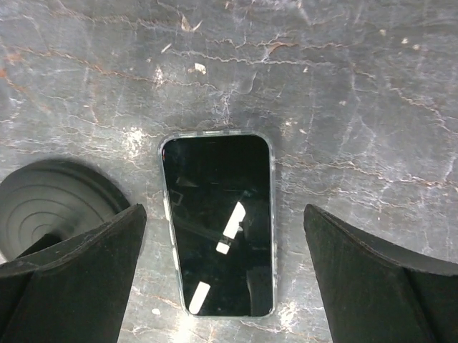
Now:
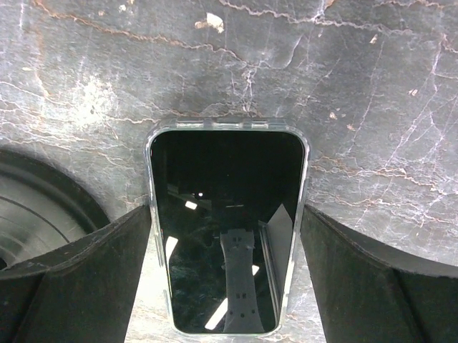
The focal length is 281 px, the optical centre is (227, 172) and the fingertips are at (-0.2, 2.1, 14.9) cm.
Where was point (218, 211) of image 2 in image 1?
[212, 198]
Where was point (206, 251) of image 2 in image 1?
[206, 233]
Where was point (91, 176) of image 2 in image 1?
[122, 178]
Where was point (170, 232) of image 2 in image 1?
[179, 217]
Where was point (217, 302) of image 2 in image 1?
[218, 283]
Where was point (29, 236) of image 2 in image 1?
[80, 220]
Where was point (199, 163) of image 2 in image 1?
[195, 162]
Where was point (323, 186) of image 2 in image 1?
[291, 178]
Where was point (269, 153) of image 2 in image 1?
[243, 152]
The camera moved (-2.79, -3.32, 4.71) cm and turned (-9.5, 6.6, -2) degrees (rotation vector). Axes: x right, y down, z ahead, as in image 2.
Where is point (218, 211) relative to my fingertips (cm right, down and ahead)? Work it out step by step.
In image 1: (212, 198)
Lens distortion: small
With the camera's turn undone = (212, 198) rotated by (9.5, -6.6, 2) degrees = (179, 150)
Disparity in y = 150 - 211 = -61 px
Pixels from centre = 150 - 172 = -22 px
Depth = (focal length · move down - pixels from centre · move ahead) / disparity = (281 · (-3.32) - (-22) · 4.71) / (-61) = (-932.92 - (-103.62)) / (-61) = -829.3 / (-61) = 13.6 cm
Right of the camera = (x - centre x) · depth / focal length = (218 - 227) · 13.6 / 281 = -0.4 cm
Down from the camera = (y - centre y) · depth / focal length = (211 - 172) · 13.6 / 281 = 1.9 cm
Offset = (right, down, depth) - fingertips = (-0.4, 1.9, 13.6) - (-0.2, 2.1, 14.9) = (-0.2, -0.2, -1.3) cm
If I closed now, would that point be between the fingertips? maybe
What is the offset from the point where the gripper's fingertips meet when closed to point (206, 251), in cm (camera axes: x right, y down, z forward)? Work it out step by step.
In image 1: (206, 233)
Lens distortion: small
With the camera's turn undone = (206, 233) rotated by (9.5, -6.6, 2) degrees = (172, 185)
Disparity in y = 185 - 251 = -66 px
Pixels from centre = 185 - 172 = 13 px
Depth = (focal length · move down - pixels from centre · move ahead) / disparity = (281 · (-3.32) - 13 · 4.71) / (-66) = (-932.92 - 61.23) / (-66) = -994.15 / (-66) = 15.1 cm
Right of the camera = (x - centre x) · depth / focal length = (206 - 227) · 15.1 / 281 = -1.1 cm
Down from the camera = (y - centre y) · depth / focal length = (251 - 172) · 15.1 / 281 = 4.2 cm
Offset = (right, down, depth) - fingertips = (-1.1, 4.2, 15.1) - (-0.2, 2.1, 14.9) = (-0.9, 2.1, 0.2) cm
If I closed now, would that point be between the fingertips? maybe
